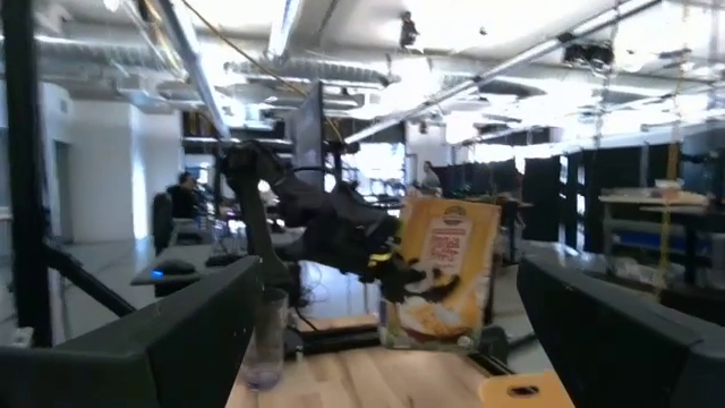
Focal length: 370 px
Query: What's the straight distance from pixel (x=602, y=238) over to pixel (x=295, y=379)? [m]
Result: They're about 5.071 meters apart.
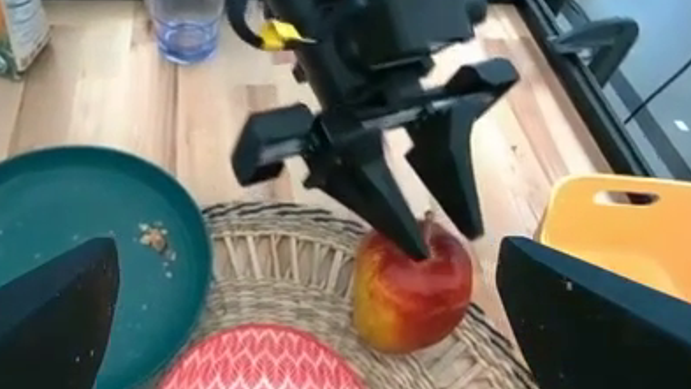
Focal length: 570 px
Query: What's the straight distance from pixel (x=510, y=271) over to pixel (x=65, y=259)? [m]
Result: They're about 0.078 meters apart.
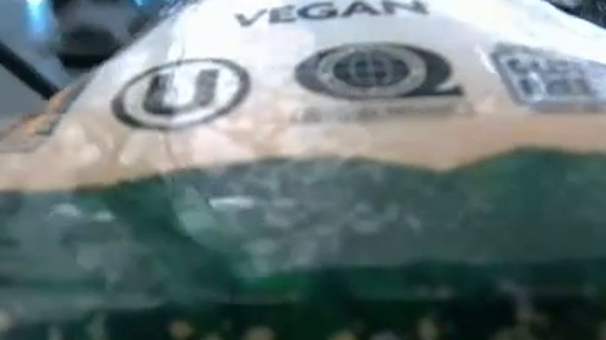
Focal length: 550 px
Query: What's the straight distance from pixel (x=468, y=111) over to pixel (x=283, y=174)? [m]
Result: They're about 0.024 meters apart.
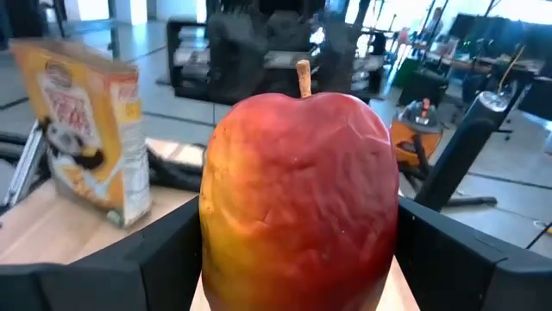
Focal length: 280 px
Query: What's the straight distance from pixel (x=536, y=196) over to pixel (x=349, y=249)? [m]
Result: They're about 3.608 meters apart.
